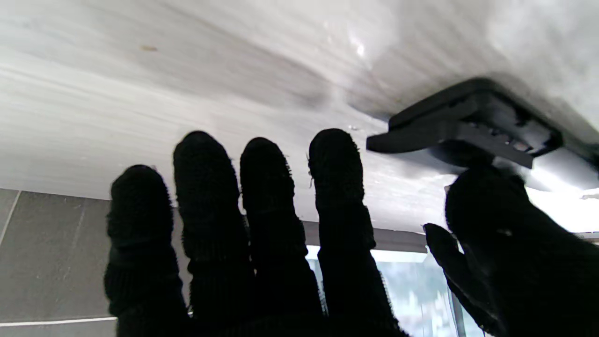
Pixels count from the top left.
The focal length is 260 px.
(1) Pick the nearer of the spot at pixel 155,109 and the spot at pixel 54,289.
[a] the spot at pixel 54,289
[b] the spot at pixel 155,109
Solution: b
